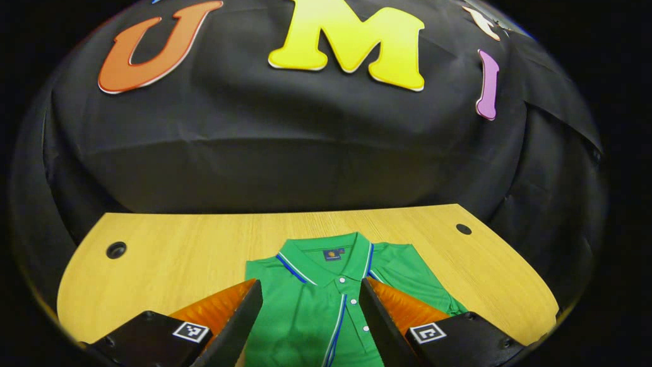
The green polo shirt at column 305, row 313 and the wooden table at column 178, row 256: distance? Use a full sentence. -> The distance of the green polo shirt at column 305, row 313 from the wooden table at column 178, row 256 is about 8.9 inches.
which is nearer, the wooden table at column 178, row 256 or the green polo shirt at column 305, row 313
Use a full sentence. -> Between the green polo shirt at column 305, row 313 and the wooden table at column 178, row 256, the nearer to the camera turns out to be the green polo shirt.
Checking: how far is the spot at pixel column 213, row 105 from my camera right now? Use a full sentence. -> Looking through the camera, the spot at pixel column 213, row 105 is about 11.9 inches away.
is the camera less than 7 inches away from the spot at pixel column 327, row 56
Yes or no? -> No
